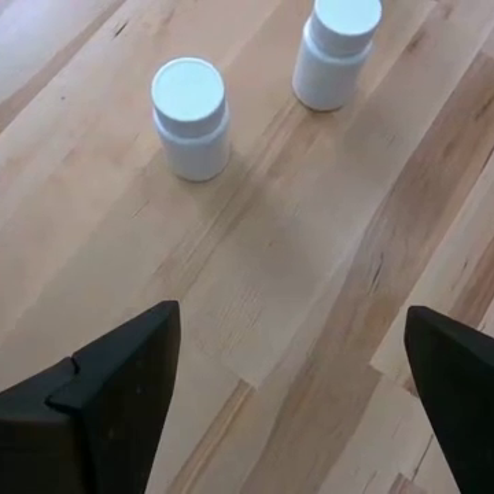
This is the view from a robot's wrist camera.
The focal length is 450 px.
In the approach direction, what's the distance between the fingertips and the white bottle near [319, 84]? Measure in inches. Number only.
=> 7.4
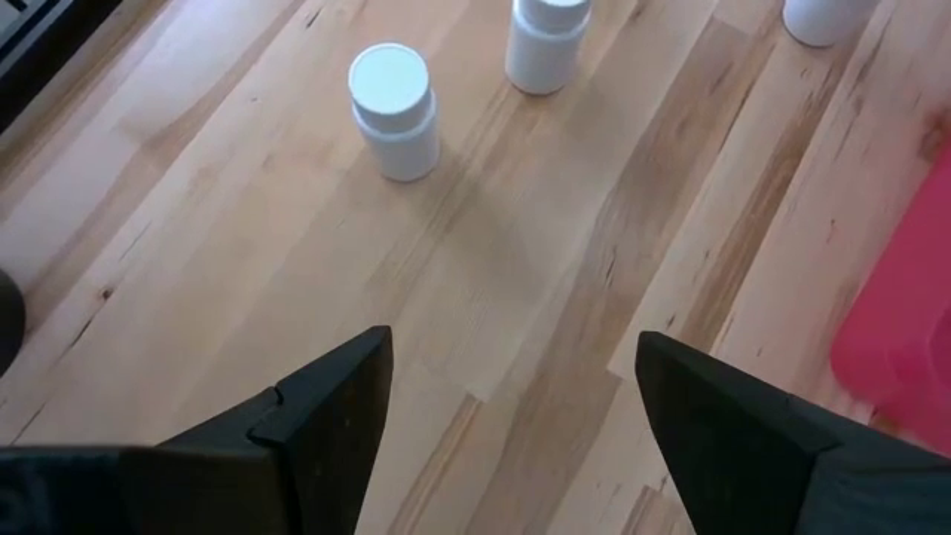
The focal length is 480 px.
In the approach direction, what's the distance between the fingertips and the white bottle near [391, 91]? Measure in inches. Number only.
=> 4.9
